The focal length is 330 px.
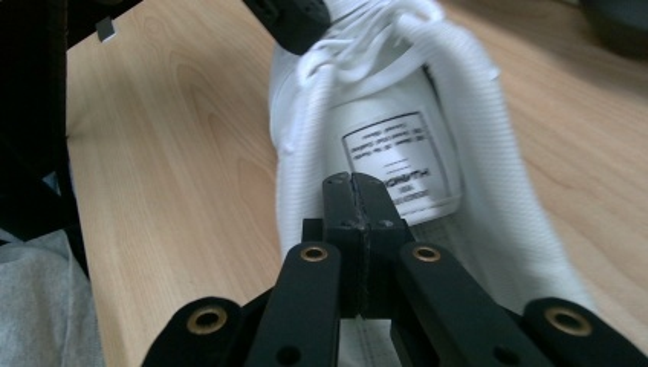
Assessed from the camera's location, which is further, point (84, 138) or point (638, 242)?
point (84, 138)

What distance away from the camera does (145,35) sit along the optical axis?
364 mm

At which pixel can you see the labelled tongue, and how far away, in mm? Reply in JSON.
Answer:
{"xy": [398, 153], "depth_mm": 114}

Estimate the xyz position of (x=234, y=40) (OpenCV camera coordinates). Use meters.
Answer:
(-0.083, -0.134, 0.310)

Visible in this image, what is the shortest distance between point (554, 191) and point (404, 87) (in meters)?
0.102

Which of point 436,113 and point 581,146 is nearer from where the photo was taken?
point 436,113

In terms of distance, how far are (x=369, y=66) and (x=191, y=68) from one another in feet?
0.778

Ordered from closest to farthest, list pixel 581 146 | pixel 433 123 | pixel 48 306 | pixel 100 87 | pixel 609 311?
pixel 433 123 → pixel 609 311 → pixel 581 146 → pixel 48 306 → pixel 100 87

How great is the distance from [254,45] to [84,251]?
215 millimetres

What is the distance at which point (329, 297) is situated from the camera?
5.8cm

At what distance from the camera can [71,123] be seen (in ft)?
1.056

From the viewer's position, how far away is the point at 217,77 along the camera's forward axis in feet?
0.948

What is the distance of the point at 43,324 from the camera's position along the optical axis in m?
0.202

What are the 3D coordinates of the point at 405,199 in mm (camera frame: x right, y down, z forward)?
(26, 5, 106)

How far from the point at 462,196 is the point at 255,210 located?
0.437 feet

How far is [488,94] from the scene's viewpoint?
0.303 ft

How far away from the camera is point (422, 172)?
0.109 metres

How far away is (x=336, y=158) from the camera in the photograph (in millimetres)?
125
